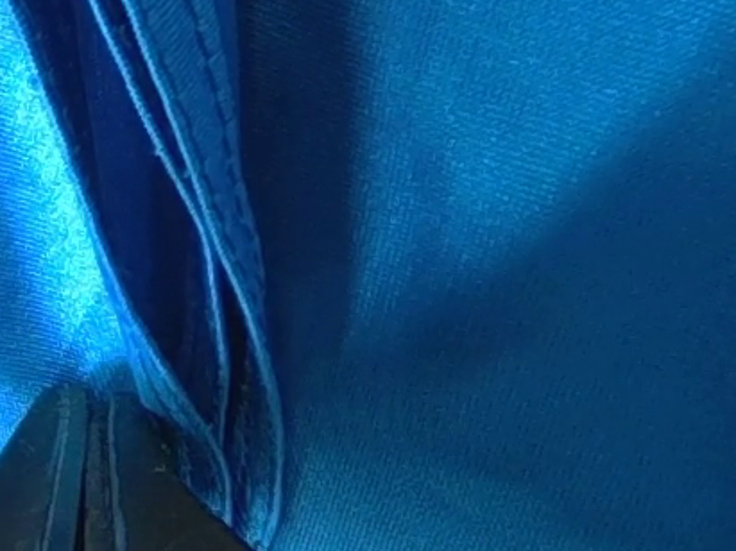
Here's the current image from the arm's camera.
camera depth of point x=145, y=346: 13 centimetres.
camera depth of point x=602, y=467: 12 centimetres.
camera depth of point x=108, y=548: 9 centimetres.
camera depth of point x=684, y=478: 12 centimetres.
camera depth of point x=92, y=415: 13 centimetres.
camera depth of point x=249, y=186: 12 centimetres.
